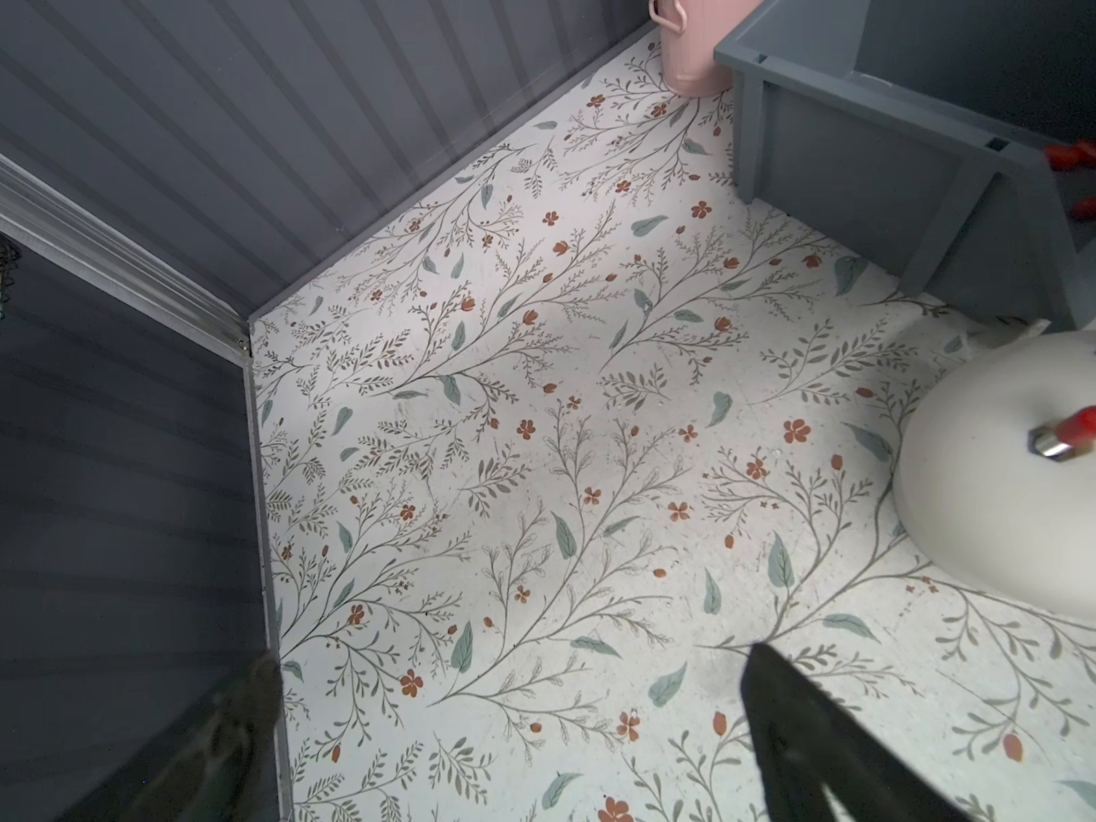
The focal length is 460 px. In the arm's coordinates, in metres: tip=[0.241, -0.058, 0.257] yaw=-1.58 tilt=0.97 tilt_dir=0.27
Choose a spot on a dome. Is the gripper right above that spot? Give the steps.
Dome: at (1019, 514)
Going straight down, the gripper lands at: (644, 654)
Gap right in the image ≈ 0.166 m
Gap up in the image ≈ 0.050 m
Image right, in the arm's axes = (cos(yaw), sin(yaw)) = (cos(-1.58), sin(-1.58)) = (-0.009, -1.000)
Image up, in the arm's axes = (-sin(yaw), cos(yaw)) = (1.000, -0.009)
Move = gap right · image right + gap up · image up = 0.166 · (-0.009, -1.000) + 0.050 · (1.000, -0.009) = (0.049, -0.166) m
New position = tip + move = (0.241, -0.058) + (0.049, -0.166) = (0.290, -0.224) m
Length of the move = √(0.049² + (-0.166)²) = 0.173 m
Lined up (within 0.02 m)? 0.173 ≥ 0.02, so no
